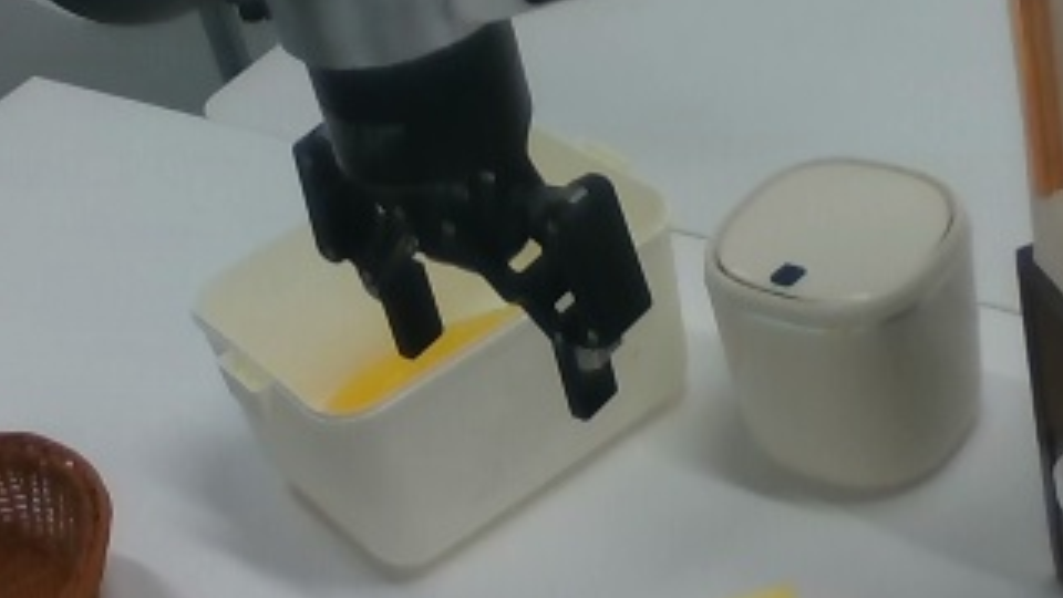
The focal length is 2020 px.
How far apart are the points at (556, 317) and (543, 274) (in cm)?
1.7
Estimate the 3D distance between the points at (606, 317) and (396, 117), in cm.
10.4
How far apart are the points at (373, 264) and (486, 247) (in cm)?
7.7
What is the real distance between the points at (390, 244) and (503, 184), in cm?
7.2
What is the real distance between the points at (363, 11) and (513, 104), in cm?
7.6
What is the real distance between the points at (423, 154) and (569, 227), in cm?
5.7
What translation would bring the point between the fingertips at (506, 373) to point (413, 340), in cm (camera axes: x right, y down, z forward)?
-3.8, -1.1, 2.0
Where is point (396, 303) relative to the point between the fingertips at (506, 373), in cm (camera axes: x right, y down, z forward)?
-4.4, -2.7, 0.8
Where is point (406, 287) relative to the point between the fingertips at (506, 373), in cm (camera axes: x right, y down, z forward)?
-4.0, -3.4, 1.0
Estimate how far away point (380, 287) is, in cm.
80.2
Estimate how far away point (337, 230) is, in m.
0.80
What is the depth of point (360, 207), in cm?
81.2
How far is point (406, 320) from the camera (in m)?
0.81
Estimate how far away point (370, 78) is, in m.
0.69
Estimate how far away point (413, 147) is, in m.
0.70
